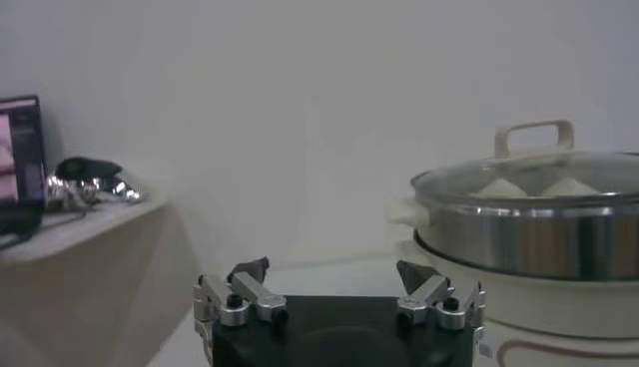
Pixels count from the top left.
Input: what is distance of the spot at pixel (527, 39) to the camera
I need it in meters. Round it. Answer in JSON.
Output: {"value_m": 0.68}
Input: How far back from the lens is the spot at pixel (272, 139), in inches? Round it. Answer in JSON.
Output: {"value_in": 29}
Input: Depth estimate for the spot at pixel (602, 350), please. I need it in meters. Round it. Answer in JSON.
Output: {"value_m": 0.27}
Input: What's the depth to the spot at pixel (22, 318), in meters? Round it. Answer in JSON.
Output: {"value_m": 0.82}
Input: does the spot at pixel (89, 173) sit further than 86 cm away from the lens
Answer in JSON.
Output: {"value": false}
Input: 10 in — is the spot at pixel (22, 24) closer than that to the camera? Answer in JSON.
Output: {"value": false}
